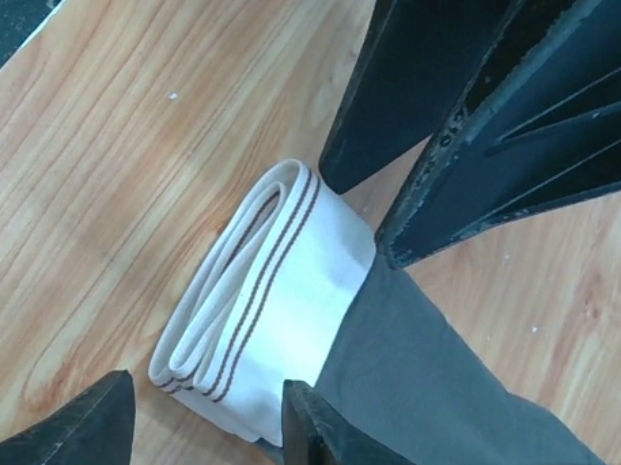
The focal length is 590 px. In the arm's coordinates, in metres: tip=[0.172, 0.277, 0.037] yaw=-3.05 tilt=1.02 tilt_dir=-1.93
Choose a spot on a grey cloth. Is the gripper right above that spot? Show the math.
Grey cloth: pixel (409, 385)
Where the gripper would land: (205, 392)
Offset right in the picture ~ 0.097 m
Offset up in the picture ~ -0.007 m
Picture right, in the arm's axes = (cos(yaw), sin(yaw)) = (cos(-3.05), sin(-3.05)) = (-0.996, -0.091)
Picture up, in the arm's axes = (-sin(yaw), cos(yaw)) = (0.091, -0.996)
Move = offset right * picture right + offset up * picture up = 0.097 * (-0.996, -0.091) + (-0.007) * (0.091, -0.996) = (-0.097, -0.002) m
Target = tip + move = (0.172, 0.277) + (-0.097, -0.002) = (0.075, 0.275) m
Length of the move = sqrt((-0.097)**2 + (-0.002)**2) = 0.097 m
Lined up (within 0.02 m)? 0.097 >= 0.02, so no
